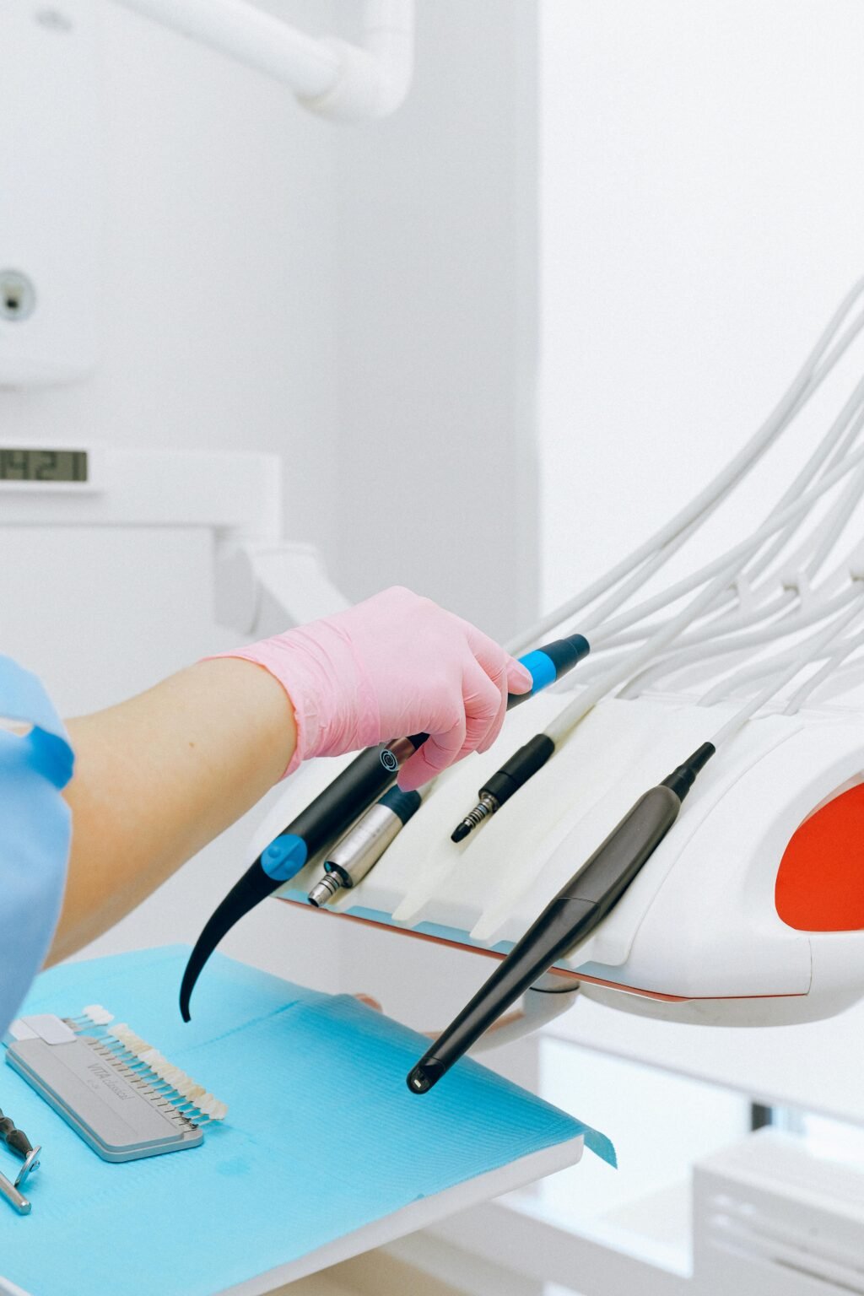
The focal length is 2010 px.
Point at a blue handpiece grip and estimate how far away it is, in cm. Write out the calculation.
Pixel: (551, 664)
Edge pixels: (507, 704), (585, 636)
Size in pixels = sqrt((585 - 507)^2 + (704 - 636)^2) = 103 px
Real size ≈ 4.4 cm
Distance from the camera = focal length * real size / size in pixels = 2010 * 4.4 / 103 = 85.9 cm
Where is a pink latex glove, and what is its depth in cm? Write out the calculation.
Pixel: (392, 682)
Edge pixels: (222, 653), (527, 689)
Size in pixels = sqrt((527 - 222)^2 + (689 - 653)^2) = 307 px
Real size ≈ 12.4 cm
Distance from the camera = focal length * real size / size in pixels = 2010 * 12.4 / 307 = 81.2 cm
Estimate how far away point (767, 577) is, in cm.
95.2
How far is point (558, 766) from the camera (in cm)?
86.1
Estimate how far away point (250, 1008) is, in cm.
89.6
